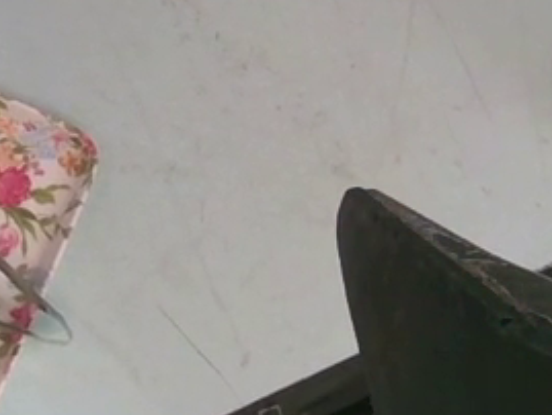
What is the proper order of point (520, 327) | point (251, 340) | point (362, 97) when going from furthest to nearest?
point (362, 97), point (251, 340), point (520, 327)

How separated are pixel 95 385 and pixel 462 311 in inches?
17.59

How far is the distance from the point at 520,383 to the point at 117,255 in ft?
1.519

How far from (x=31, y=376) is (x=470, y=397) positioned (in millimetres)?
448

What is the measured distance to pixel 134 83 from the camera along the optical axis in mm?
563

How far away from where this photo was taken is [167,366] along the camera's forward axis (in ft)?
1.765

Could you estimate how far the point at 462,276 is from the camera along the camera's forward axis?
4.24 inches

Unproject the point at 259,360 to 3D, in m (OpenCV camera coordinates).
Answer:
(-0.013, 0.091, 0.554)

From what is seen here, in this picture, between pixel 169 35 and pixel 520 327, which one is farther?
pixel 169 35

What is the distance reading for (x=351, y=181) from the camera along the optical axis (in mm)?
591

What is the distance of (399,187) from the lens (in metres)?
0.599

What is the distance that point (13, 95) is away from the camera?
1.770 feet

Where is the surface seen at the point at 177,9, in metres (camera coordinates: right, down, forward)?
(-0.066, -0.132, 0.580)

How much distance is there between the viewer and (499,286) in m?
0.105

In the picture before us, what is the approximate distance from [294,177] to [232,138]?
46mm

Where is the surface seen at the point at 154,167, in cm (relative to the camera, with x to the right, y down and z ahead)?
(-7.7, -2.5, 55.7)

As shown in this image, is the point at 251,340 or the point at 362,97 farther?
the point at 362,97

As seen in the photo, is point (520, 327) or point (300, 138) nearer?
point (520, 327)

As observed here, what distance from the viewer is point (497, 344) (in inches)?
3.87

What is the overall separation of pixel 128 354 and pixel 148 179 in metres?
0.107

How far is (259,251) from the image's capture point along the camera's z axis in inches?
22.28

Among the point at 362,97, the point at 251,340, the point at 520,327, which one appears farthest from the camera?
the point at 362,97

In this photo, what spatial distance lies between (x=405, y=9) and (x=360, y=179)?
12.7 cm
